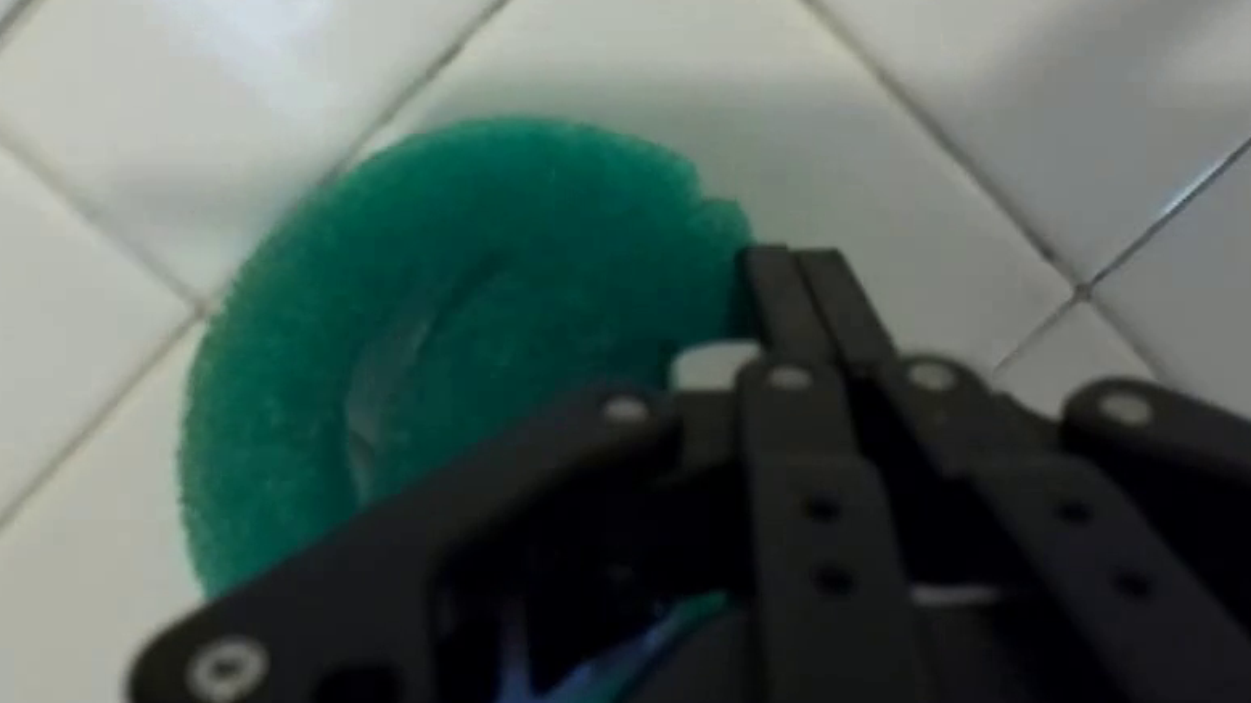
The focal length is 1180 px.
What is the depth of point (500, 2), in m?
0.196
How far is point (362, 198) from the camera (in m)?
0.165
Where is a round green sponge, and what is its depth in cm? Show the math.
Pixel: (497, 272)
Edge pixels: (183, 426), (699, 185)
Size in pixels = √((699 - 183)² + (426 - 185)²) = 570 px
True size ≈ 7.9 cm
Depth = focal length · true size / size in pixels = 1180 · 7.9 / 570 = 16.4 cm
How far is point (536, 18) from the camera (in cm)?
19.7
